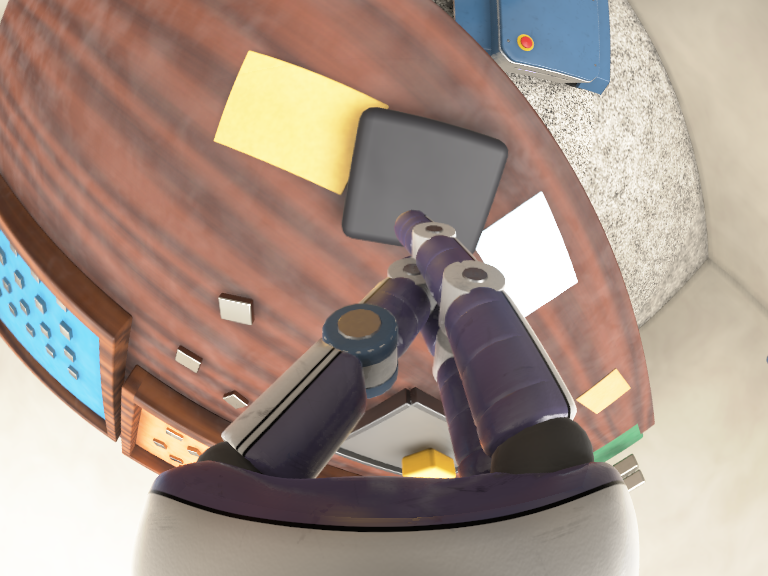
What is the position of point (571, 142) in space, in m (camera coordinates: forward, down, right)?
(0.858, -0.551, 0.711)

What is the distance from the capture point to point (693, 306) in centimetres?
111.0

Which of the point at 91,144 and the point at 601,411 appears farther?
the point at 601,411

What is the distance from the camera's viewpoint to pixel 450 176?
0.190m

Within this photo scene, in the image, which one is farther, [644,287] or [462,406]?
[644,287]

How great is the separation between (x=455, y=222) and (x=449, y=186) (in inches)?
1.12

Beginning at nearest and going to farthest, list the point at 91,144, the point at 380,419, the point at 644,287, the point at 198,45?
the point at 198,45 → the point at 91,144 → the point at 380,419 → the point at 644,287

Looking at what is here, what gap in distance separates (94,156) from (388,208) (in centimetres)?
32.1

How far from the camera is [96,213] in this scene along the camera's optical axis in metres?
0.213

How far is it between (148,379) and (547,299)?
0.579 metres

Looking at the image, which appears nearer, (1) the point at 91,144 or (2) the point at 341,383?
(2) the point at 341,383

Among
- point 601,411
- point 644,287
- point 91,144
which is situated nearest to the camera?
point 91,144

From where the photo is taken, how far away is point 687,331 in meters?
1.090

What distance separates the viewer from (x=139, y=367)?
1.148 ft

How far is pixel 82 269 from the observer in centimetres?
25.2

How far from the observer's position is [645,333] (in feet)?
4.442

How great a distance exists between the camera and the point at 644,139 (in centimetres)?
80.0

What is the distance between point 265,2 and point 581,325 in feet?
1.523

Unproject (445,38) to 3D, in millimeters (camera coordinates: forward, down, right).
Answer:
(156, -182, 45)

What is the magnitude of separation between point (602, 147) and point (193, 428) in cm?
150.4

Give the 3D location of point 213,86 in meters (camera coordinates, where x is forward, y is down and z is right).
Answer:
(0.167, -0.160, -0.136)

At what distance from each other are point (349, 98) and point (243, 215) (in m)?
0.133

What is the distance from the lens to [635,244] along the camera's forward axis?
1.087 meters
